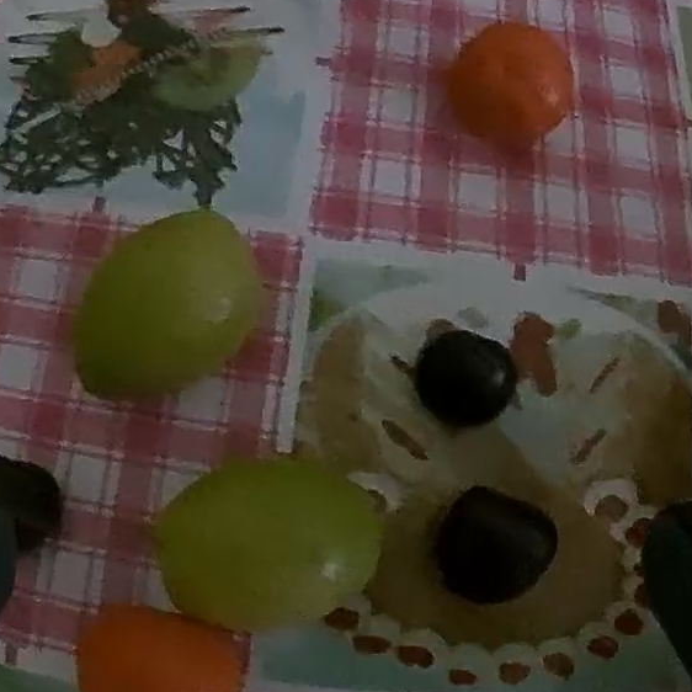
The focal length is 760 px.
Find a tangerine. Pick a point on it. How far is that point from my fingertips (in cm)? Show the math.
Where the fingertips would meet: pixel (320, 476), depth ≈ 13.1 cm
Tangerine: pixel (510, 89), depth ≈ 20.4 cm
Ahead = object depth - fingertip depth = 20.4 - 13.1 = 7.3 cm
Right of the fingertips ≈ 5.3 cm
Down from the fingertips ≈ -8.8 cm
Distance = sqrt(ahead^2 + right^2 + down^2) = sqrt(7.3^2 + 5.3^2 + (-8.8)^2) = 12.6 cm
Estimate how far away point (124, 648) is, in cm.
14.4
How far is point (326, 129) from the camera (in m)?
0.226
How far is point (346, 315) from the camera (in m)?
0.205
